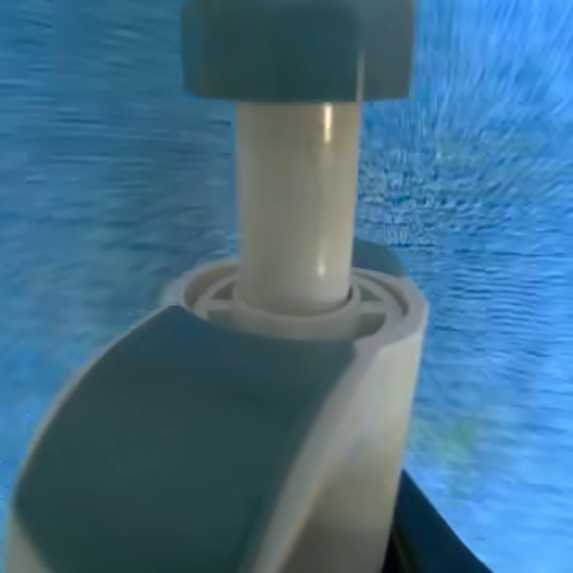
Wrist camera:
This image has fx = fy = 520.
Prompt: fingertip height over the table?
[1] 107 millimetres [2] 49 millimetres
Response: [1]

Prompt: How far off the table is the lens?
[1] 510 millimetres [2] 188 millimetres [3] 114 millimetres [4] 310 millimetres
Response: [2]

